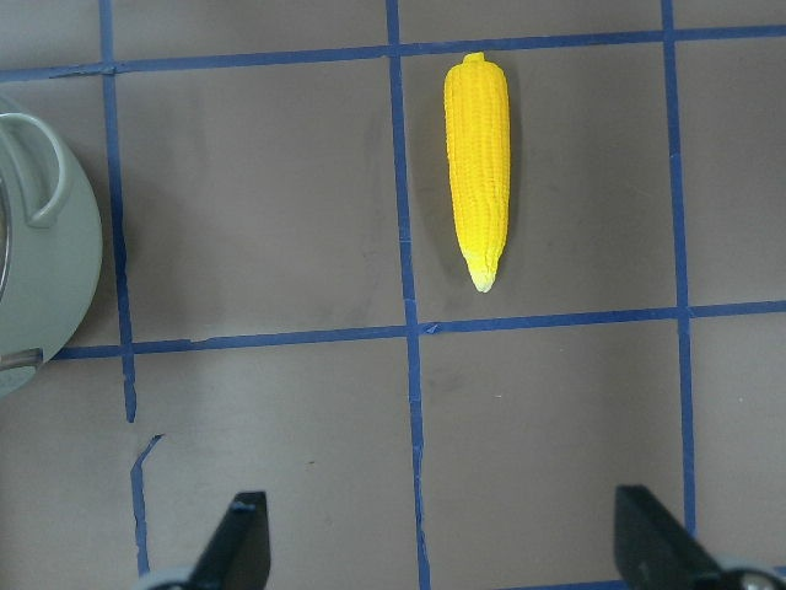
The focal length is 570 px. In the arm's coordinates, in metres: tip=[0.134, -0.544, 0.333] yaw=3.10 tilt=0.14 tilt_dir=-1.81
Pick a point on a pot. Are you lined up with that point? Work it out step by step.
Pot: pixel (50, 221)
Spot straight below the gripper: (403, 375)
Error right in the image ≈ -0.232 m
Error up in the image ≈ 0.117 m
Image right, in the arm's axes = (cos(yaw), sin(yaw)) = (cos(3.10), sin(3.10)) = (-0.999, 0.042)
Image up, in the arm's axes = (-sin(yaw), cos(yaw)) = (-0.042, -0.999)
Move = error right × image right + error up × image up = -0.232 × (-0.999, 0.042) + 0.117 × (-0.042, -0.999) = (0.227, -0.127) m
Goal = tip + move = (0.134, -0.544) + (0.227, -0.127) = (0.361, -0.671) m
Distance to move = √(0.227² + (-0.127)²) = 0.260 m
Lined up (within 0.02 m)? 0.260 ≥ 0.02, so no
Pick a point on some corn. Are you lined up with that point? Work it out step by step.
Corn: pixel (475, 86)
Spot straight below the gripper: (403, 375)
Error right in the image ≈ 0.059 m
Error up in the image ≈ 0.228 m
Image right, in the arm's axes = (cos(yaw), sin(yaw)) = (cos(3.10), sin(3.10)) = (-0.999, 0.042)
Image up, in the arm's axes = (-sin(yaw), cos(yaw)) = (-0.042, -0.999)
Move = error right × image right + error up × image up = 0.059 × (-0.999, 0.042) + 0.228 × (-0.042, -0.999) = (-0.069, -0.225) m
Goal = tip + move = (0.134, -0.544) + (-0.069, -0.225) = (0.065, -0.769) m
Distance to move = √((-0.069)² + (-0.225)²) = 0.235 m
Lined up (within 0.02 m)? 0.235 ≥ 0.02, so no
